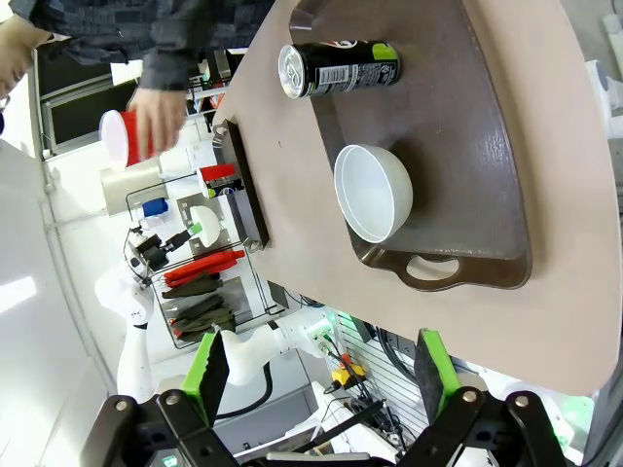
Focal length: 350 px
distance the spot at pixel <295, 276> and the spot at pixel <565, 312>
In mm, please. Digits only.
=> 682
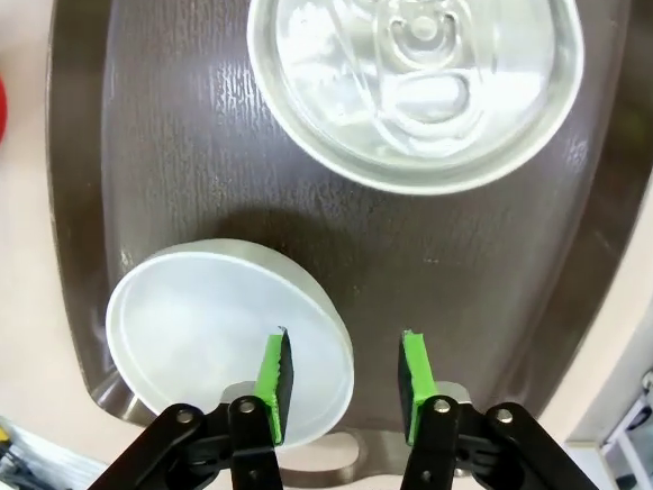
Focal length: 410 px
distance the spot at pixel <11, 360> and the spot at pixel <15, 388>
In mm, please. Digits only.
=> 43
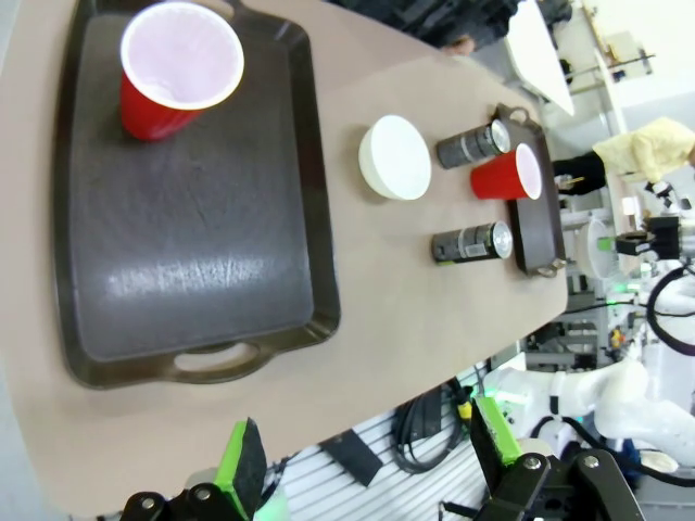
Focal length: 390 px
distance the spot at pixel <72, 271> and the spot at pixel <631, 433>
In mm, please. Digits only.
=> 974
